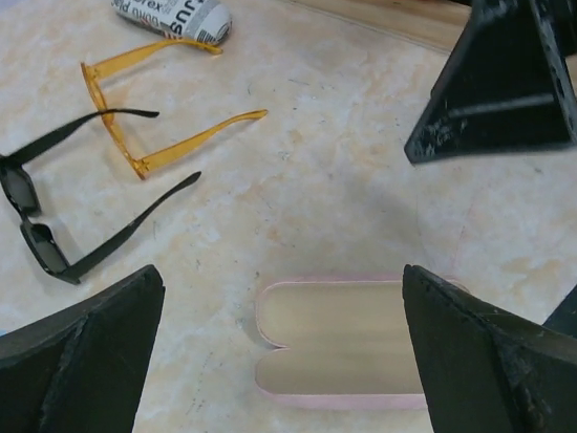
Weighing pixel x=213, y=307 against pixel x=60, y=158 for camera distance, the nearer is pixel x=213, y=307.
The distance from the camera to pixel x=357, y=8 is 48 centimetres.
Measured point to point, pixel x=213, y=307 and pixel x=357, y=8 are 38 centimetres apart.
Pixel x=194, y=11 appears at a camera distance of 47 centimetres.
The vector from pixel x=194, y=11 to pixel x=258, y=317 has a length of 35 centimetres.
